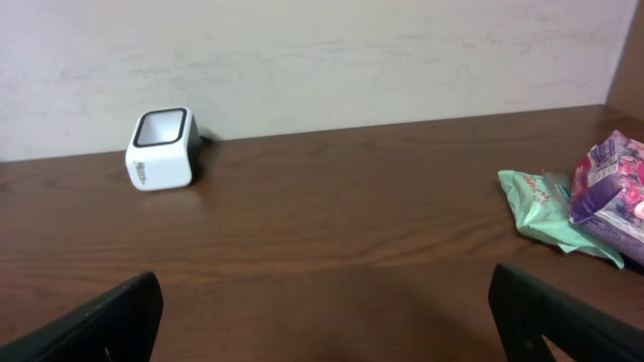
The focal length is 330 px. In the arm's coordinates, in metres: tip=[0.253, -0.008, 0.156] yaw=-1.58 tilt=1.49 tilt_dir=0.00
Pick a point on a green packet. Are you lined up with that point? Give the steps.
Green packet: at (539, 204)
Going straight down, the gripper lands: below the picture
Offset right in the picture: about 0.210 m
Offset up in the picture: about 0.211 m
Picture right, in the arm's axes = (cos(yaw), sin(yaw)) = (cos(-1.58), sin(-1.58)) = (-0.009, -1.000)
Picture up, in the arm's axes = (-sin(yaw), cos(yaw)) = (1.000, -0.009)
Move = offset right * picture right + offset up * picture up = 0.210 * (-0.009, -1.000) + 0.211 * (1.000, -0.009) = (0.209, -0.212) m
Target = tip + move = (0.253, -0.008) + (0.209, -0.212) = (0.462, -0.220) m
Length of the move = sqrt(0.209^2 + (-0.212)^2) = 0.298 m
Lined up (within 0.02 m)? 0.298 >= 0.02, so no
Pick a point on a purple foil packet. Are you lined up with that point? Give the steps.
Purple foil packet: at (607, 199)
Going straight down, the gripper lands: below the picture
Offset right in the picture: about 0.234 m
Offset up in the picture: about 0.167 m
Picture right, in the arm's axes = (cos(yaw), sin(yaw)) = (cos(-1.58), sin(-1.58)) = (-0.009, -1.000)
Picture up, in the arm's axes = (-sin(yaw), cos(yaw)) = (1.000, -0.009)
Move = offset right * picture right + offset up * picture up = 0.234 * (-0.009, -1.000) + 0.167 * (1.000, -0.009) = (0.165, -0.236) m
Target = tip + move = (0.253, -0.008) + (0.165, -0.236) = (0.418, -0.244) m
Length of the move = sqrt(0.165^2 + (-0.236)^2) = 0.288 m
Lined up (within 0.02 m)? 0.288 >= 0.02, so no
